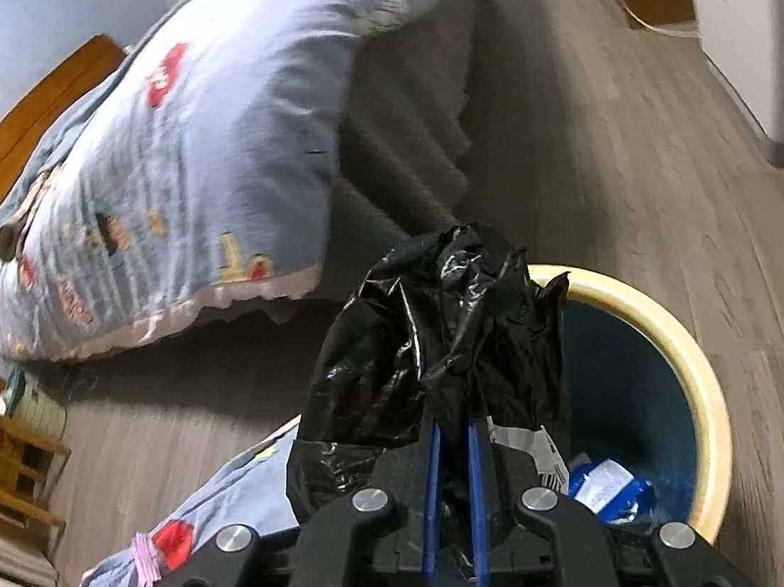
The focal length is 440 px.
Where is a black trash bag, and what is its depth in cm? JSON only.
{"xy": [450, 329], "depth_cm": 12.1}
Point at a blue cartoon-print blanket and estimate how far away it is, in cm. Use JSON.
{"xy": [177, 191], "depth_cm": 35.1}
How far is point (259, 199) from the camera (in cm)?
26.6
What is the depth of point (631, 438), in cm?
39.3
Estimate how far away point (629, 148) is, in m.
0.702
